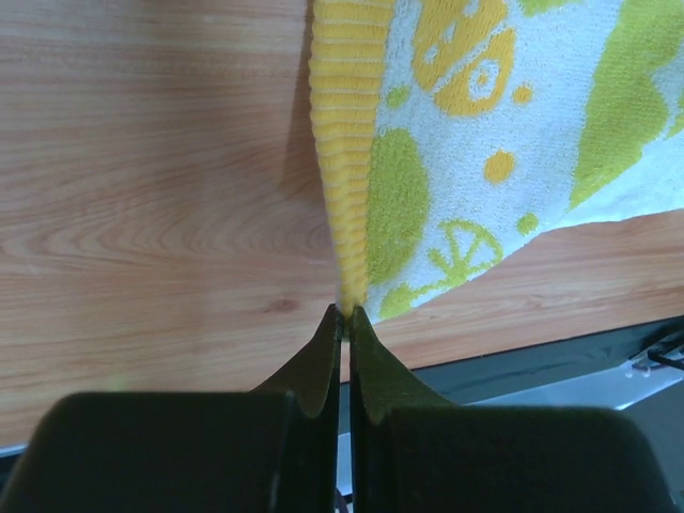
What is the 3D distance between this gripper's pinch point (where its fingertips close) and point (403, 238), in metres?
0.036

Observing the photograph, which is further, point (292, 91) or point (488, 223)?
point (488, 223)

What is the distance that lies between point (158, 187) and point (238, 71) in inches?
1.76

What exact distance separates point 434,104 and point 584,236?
14.9 centimetres

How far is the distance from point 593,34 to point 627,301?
0.284m

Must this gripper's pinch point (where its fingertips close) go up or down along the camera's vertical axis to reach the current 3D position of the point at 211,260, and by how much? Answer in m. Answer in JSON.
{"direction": "up", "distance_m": 0.020}

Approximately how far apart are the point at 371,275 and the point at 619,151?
0.109 metres

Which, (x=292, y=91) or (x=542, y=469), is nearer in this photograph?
(x=542, y=469)

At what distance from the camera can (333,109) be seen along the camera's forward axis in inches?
4.51

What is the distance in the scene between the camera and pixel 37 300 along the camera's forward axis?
0.150 metres

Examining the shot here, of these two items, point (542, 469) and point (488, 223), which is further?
point (488, 223)

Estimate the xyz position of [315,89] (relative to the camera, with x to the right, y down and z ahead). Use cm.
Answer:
(-0.9, -4.5, 11.0)

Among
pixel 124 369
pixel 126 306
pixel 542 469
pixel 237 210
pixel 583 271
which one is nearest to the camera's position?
pixel 542 469

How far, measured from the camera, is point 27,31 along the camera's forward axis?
0.280 ft

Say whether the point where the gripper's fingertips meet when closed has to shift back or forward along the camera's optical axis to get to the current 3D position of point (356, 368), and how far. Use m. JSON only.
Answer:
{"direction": "back", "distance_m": 0.059}

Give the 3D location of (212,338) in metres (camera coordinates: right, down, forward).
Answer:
(-0.067, 0.039, 0.204)

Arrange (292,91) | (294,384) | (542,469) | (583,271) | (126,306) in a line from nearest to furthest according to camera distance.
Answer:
(542,469), (294,384), (292,91), (126,306), (583,271)

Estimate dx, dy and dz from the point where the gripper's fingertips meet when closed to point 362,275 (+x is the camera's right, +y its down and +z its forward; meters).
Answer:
(0.006, -0.015, 0.005)

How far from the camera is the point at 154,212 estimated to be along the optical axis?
0.434ft

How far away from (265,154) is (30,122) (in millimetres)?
58

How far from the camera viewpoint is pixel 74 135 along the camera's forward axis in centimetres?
10.5

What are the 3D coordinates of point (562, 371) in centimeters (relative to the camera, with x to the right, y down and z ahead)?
(23.5, 12.3, 45.5)

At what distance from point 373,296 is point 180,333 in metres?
0.094

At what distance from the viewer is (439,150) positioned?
13.6 centimetres

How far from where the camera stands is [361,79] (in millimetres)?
112

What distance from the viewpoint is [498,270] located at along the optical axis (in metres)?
0.231

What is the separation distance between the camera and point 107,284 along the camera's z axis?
6.02 inches
